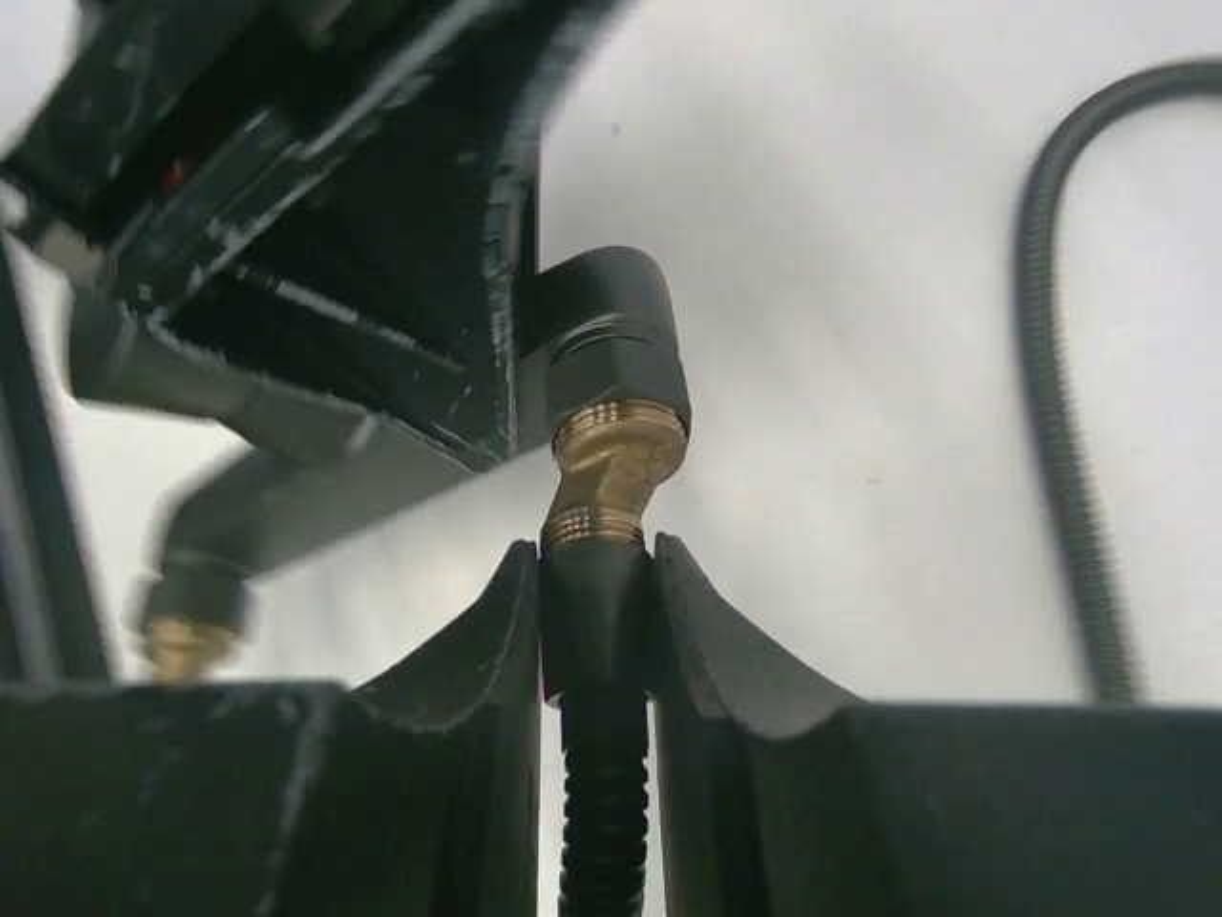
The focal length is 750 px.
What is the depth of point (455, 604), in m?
0.272
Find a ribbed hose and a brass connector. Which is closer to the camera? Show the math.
Ribbed hose: pixel (604, 726), depth ~ 12.0 cm
Brass connector: pixel (617, 449), depth ~ 14.2 cm
Compare the depths: 12.0 < 14.2
Answer: ribbed hose
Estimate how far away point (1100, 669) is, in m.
0.244
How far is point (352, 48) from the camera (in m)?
0.093
